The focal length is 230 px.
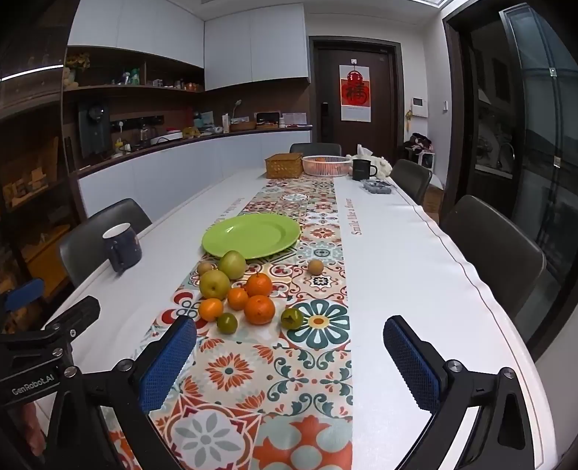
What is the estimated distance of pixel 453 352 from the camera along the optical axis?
0.21 meters

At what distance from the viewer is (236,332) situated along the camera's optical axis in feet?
0.92

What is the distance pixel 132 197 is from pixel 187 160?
0.64m

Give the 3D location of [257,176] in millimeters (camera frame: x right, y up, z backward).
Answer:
(-162, 303, -1152)

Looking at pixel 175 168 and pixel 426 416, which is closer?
pixel 426 416

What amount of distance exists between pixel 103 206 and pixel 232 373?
1.12m

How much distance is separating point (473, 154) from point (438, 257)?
173.4 cm

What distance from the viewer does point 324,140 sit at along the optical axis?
7.769ft

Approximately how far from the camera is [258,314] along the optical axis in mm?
276

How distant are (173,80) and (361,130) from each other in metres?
2.06

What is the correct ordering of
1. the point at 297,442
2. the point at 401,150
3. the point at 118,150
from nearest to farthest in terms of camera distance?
the point at 297,442, the point at 118,150, the point at 401,150

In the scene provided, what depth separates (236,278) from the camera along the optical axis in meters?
0.38

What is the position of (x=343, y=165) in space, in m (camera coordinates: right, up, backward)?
(0.266, 0.344, -1.070)

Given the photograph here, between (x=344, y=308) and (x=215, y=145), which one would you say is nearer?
(x=344, y=308)

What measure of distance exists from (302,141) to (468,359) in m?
2.07

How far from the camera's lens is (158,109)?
163.5cm

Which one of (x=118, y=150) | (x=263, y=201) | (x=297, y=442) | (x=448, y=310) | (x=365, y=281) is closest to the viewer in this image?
(x=297, y=442)

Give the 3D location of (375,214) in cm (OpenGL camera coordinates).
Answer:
(25.5, 6.4, -63.7)

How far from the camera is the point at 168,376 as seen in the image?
0.07 meters

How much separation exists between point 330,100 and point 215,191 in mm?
1914

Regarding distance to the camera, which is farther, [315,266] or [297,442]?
[315,266]

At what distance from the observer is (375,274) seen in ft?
1.25

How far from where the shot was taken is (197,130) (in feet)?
6.78
